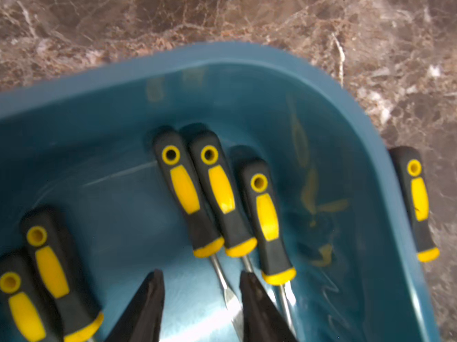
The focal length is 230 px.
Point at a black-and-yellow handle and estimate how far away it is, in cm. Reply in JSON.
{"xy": [406, 159], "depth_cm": 12.8}
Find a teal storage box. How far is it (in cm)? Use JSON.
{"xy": [61, 161], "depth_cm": 11.1}
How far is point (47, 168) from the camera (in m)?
0.111
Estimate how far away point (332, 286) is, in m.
0.105
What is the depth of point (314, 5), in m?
0.137
